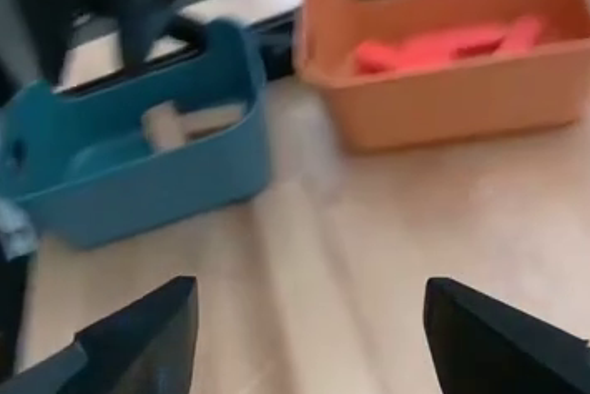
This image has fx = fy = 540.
lateral delta fingertips to the block at x=160, y=122

left 101 mm

how far ahead along the gripper direction is the block at x=160, y=122

356 mm

